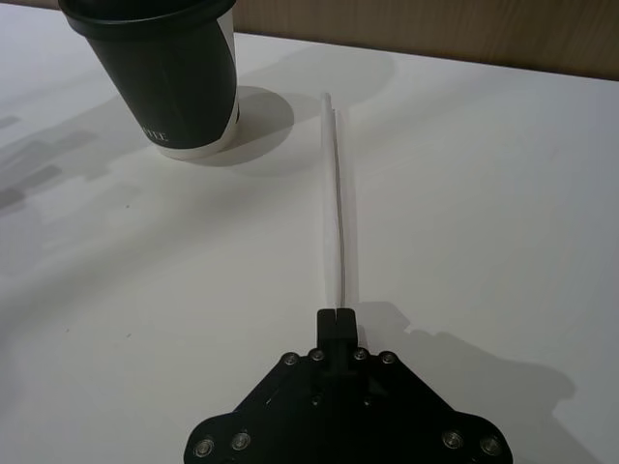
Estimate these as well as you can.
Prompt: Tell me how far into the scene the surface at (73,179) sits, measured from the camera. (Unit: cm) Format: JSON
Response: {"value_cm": 24.7}

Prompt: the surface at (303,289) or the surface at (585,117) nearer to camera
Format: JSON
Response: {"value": "surface at (303,289)"}

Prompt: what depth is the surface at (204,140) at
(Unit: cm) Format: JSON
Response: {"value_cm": 24.2}

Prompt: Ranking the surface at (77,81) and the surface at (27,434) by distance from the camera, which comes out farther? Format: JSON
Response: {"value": "surface at (77,81)"}

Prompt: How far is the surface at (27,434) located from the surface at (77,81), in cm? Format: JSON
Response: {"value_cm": 28.0}

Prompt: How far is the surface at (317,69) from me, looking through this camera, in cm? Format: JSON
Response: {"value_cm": 31.9}

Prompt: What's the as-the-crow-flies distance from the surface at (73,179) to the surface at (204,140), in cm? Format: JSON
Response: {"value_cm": 9.1}

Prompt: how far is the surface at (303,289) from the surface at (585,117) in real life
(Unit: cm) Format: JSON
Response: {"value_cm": 24.0}

